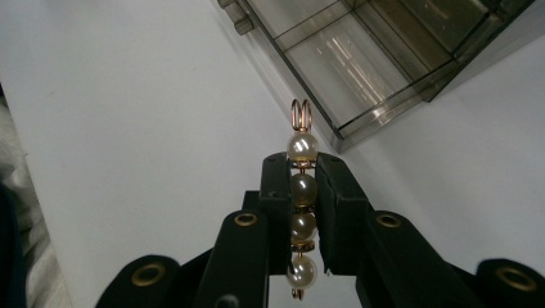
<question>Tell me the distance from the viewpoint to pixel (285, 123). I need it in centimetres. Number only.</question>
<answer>17.8</answer>
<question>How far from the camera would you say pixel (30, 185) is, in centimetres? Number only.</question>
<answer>29.8</answer>
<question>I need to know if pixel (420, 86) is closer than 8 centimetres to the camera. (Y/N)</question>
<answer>N</answer>
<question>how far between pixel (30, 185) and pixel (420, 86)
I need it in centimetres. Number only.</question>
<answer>37.8</answer>
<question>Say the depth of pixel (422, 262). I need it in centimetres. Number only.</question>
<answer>5.3</answer>
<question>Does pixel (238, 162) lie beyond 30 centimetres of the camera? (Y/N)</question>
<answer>N</answer>
